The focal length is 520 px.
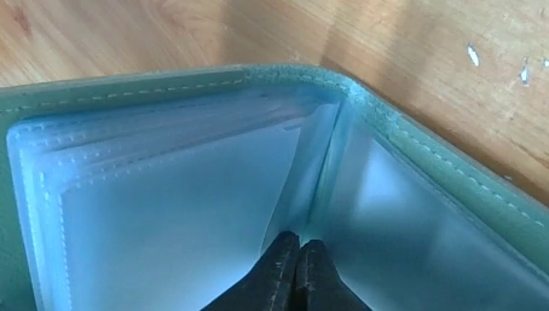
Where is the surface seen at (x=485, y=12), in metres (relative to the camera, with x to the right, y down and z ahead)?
(0.040, -0.027, 0.095)

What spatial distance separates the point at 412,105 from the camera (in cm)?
11.3

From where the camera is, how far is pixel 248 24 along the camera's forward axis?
0.475 feet

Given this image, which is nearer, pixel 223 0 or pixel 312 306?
pixel 312 306

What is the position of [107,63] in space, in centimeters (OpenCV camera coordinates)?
(-6.5, -3.6, 21.3)

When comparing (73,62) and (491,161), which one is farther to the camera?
(73,62)

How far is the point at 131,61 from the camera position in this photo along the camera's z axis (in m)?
0.198

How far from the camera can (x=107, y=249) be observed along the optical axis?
4.19 inches

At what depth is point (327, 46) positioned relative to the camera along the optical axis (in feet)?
0.413

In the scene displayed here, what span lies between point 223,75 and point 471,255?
0.065 m

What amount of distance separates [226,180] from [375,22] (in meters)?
0.047

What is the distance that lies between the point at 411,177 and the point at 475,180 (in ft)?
0.048

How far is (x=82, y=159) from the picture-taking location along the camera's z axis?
3.70 inches

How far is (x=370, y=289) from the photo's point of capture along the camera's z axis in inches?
5.14

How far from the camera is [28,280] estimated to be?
0.361 feet

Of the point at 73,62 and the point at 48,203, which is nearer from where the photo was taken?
the point at 48,203

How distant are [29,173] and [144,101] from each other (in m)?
0.024

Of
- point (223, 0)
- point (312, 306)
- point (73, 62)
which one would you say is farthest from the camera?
point (73, 62)

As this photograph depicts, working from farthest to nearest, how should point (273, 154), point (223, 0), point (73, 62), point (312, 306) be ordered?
point (73, 62), point (223, 0), point (273, 154), point (312, 306)

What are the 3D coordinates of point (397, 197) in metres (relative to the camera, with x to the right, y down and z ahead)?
(0.029, 0.010, 0.118)

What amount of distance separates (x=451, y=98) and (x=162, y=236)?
0.068 m

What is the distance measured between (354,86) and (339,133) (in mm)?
12

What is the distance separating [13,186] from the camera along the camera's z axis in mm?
97
